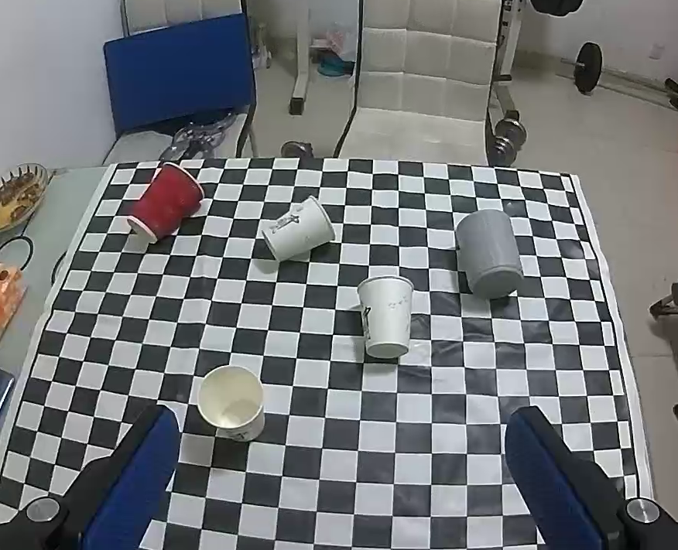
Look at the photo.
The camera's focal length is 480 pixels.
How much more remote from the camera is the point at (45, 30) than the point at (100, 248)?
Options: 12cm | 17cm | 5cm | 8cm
17cm
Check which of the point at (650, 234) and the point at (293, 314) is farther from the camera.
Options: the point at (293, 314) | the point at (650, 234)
the point at (650, 234)
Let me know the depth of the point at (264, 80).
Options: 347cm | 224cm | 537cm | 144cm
224cm
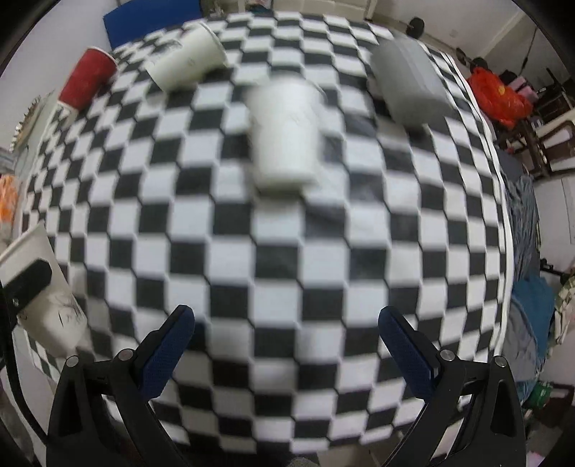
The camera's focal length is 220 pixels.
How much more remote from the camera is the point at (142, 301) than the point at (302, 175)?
3cm
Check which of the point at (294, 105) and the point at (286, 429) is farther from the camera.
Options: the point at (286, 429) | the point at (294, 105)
the point at (286, 429)
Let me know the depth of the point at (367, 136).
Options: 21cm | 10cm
21cm
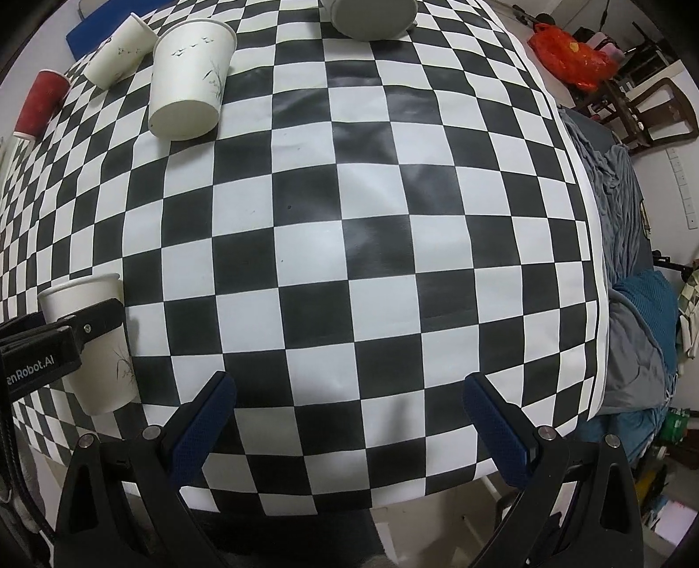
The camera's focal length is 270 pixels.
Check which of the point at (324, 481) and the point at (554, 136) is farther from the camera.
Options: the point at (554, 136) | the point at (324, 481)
the point at (554, 136)
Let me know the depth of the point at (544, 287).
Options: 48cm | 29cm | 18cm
18cm
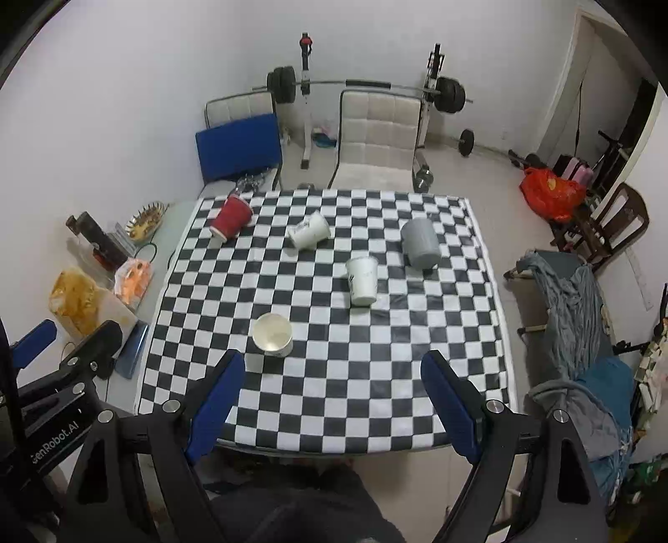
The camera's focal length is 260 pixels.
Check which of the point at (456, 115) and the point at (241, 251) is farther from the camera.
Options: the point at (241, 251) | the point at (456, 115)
the point at (456, 115)
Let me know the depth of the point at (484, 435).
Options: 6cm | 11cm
6cm
